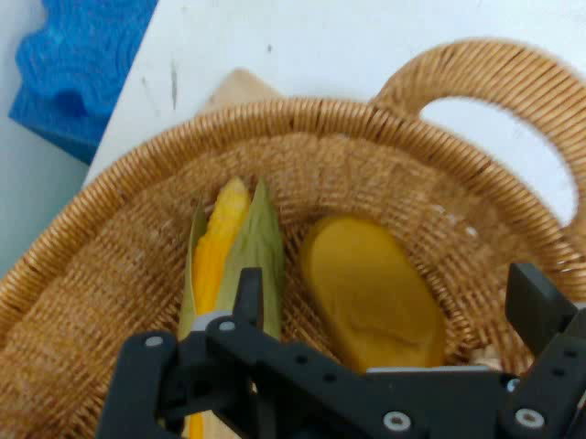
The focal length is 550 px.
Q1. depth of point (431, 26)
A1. Roughly 335 mm from the viewpoint.

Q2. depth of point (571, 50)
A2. Roughly 322 mm from the viewpoint.

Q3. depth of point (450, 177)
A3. Roughly 257 mm from the viewpoint.

